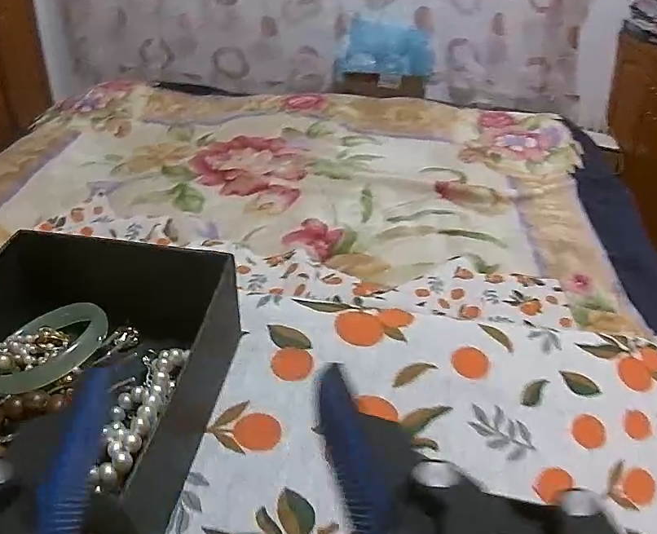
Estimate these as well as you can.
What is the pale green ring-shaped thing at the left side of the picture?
A bangle
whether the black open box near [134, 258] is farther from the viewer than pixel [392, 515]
Yep
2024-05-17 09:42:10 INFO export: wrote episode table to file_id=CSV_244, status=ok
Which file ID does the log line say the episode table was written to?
CSV_244
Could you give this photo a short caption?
Jewelry box on a patterned bed
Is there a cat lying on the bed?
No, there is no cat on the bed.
